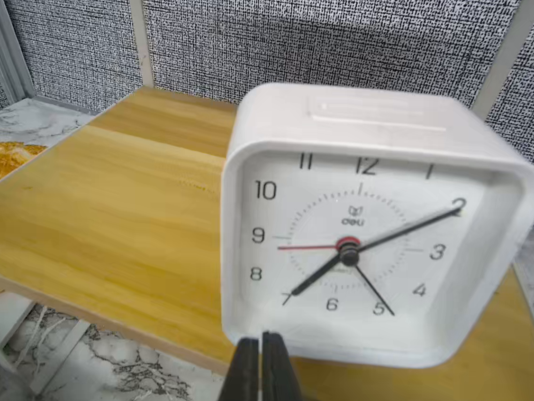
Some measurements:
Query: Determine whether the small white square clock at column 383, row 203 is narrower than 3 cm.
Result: Nope.
